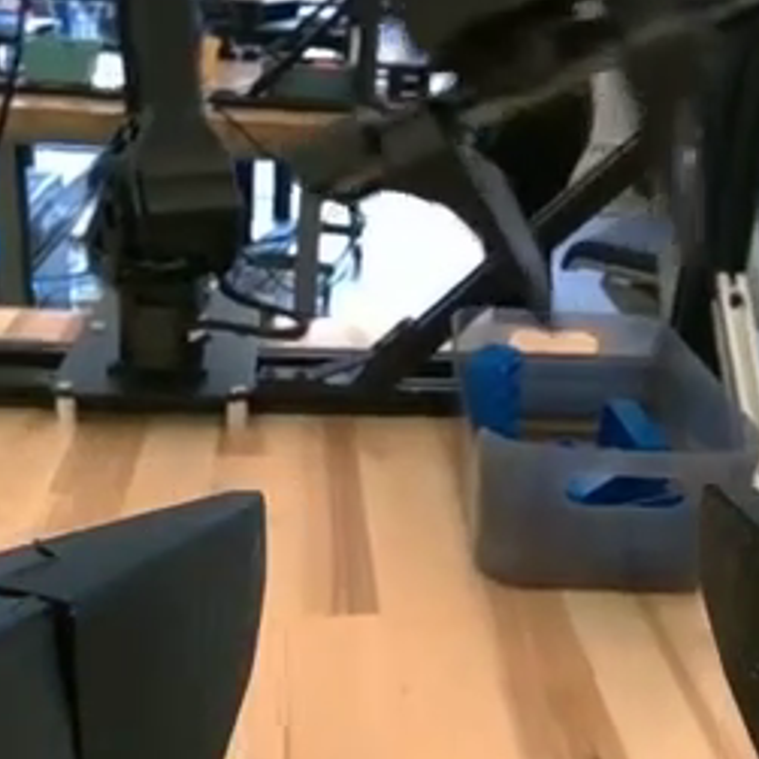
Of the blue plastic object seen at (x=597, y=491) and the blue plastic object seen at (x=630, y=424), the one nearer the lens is the blue plastic object seen at (x=597, y=491).
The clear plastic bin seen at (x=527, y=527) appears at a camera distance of 475 millimetres.
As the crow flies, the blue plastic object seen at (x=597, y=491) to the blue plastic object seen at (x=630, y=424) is 134 millimetres.
